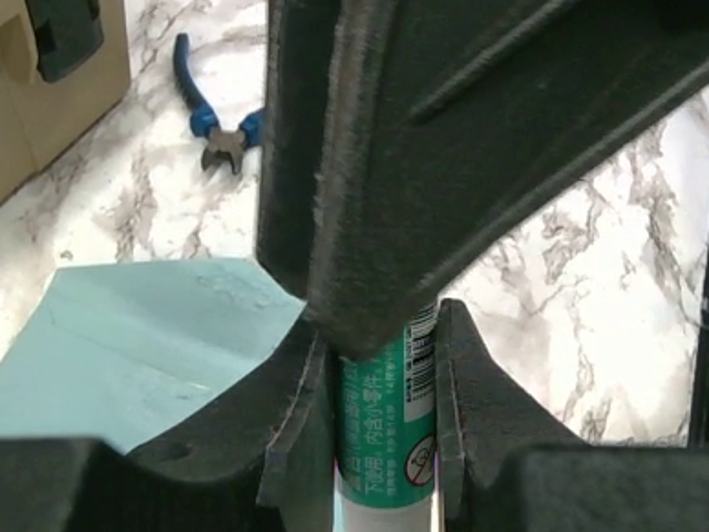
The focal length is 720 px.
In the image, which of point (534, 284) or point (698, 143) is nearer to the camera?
point (534, 284)

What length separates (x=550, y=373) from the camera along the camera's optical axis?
1.539 ft

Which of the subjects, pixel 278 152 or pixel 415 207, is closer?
pixel 415 207

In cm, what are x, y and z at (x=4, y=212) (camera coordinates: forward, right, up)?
(49.2, -22.9, 3.6)

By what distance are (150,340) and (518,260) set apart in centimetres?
25.7

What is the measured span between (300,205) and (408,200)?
33 mm

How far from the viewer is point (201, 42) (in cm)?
60.7

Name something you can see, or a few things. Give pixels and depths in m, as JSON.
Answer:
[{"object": "glue stick", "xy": [384, 481], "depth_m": 0.041}]

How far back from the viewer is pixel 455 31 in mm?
98

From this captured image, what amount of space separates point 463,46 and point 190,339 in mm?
379

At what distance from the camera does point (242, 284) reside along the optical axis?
444 mm

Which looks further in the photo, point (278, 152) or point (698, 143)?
point (698, 143)

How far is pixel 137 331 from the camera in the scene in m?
0.448

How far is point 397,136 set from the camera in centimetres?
10.0

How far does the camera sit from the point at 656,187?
0.577m

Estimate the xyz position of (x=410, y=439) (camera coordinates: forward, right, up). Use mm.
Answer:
(79, 6, -19)

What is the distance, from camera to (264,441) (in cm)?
8.0

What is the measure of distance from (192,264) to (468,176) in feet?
1.207
